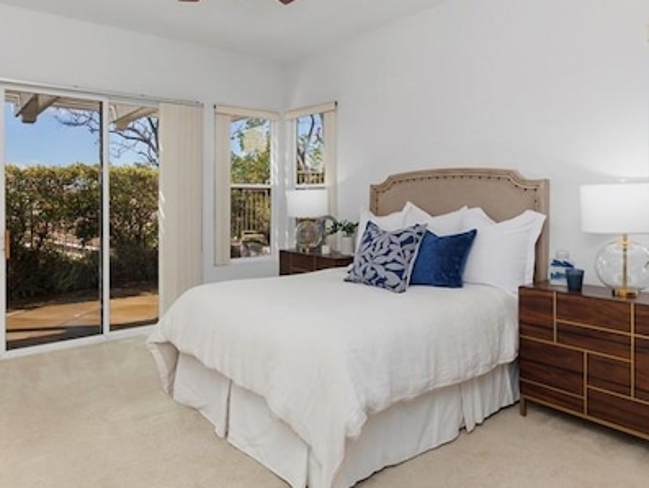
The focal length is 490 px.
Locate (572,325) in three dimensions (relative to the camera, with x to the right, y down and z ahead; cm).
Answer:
(132, 42, 280)

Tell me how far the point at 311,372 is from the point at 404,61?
3029mm

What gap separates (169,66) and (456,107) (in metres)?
2.68

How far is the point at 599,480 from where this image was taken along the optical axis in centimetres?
239

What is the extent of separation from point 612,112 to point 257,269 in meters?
3.51

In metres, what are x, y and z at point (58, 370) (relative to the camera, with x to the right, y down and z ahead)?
(-1.99, 0.94, 3.58)

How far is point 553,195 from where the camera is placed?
3.34 meters

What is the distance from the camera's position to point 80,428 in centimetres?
271

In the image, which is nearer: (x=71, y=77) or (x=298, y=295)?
(x=298, y=295)

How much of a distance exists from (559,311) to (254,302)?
1670 mm

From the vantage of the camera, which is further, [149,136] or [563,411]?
[149,136]

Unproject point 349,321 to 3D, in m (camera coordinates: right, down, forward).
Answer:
(0.10, 0.35, 2.29)

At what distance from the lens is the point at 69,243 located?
13.8ft

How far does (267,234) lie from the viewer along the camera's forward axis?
545 cm

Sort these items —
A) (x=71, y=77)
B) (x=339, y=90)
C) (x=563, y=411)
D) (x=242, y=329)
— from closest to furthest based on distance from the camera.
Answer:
(x=242, y=329)
(x=563, y=411)
(x=71, y=77)
(x=339, y=90)

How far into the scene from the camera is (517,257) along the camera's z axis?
3.21m

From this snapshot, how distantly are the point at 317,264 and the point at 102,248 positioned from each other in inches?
76.1

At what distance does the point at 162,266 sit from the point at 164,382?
5.37 feet

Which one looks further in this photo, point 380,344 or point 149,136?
point 149,136

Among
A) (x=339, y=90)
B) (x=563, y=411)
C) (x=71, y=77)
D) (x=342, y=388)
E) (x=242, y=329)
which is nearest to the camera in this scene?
(x=342, y=388)

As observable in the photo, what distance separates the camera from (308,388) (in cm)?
210

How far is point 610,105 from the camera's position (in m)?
3.04

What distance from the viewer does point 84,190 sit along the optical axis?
13.8ft
